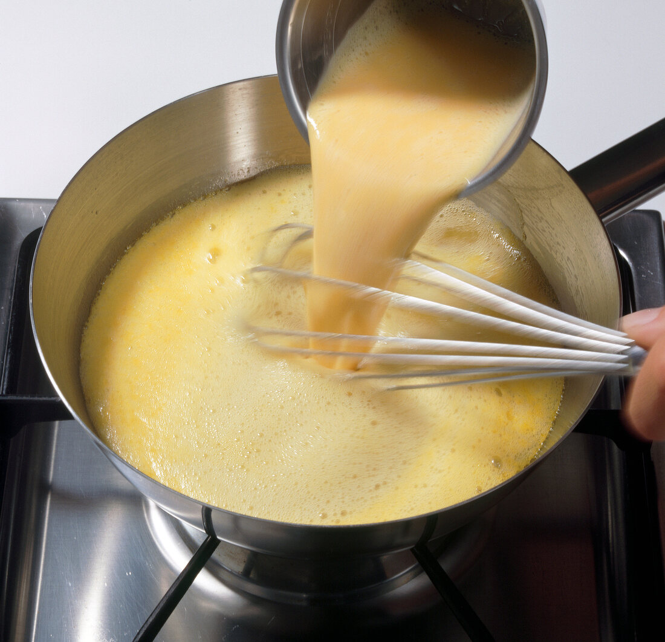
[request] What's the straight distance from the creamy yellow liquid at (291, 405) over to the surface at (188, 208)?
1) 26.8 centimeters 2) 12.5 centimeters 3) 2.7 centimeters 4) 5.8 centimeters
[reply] 2) 12.5 centimeters
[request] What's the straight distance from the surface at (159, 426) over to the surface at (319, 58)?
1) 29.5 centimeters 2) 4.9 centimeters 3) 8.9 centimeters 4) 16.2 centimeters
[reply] 4) 16.2 centimeters
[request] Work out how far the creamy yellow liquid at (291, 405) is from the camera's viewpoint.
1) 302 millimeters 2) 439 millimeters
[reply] 2) 439 millimeters
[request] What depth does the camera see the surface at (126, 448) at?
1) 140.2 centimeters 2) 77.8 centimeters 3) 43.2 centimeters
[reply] 3) 43.2 centimeters
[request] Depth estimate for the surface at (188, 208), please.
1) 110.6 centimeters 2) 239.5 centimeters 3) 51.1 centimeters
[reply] 3) 51.1 centimeters
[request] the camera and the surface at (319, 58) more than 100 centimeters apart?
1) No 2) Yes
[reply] 1) No
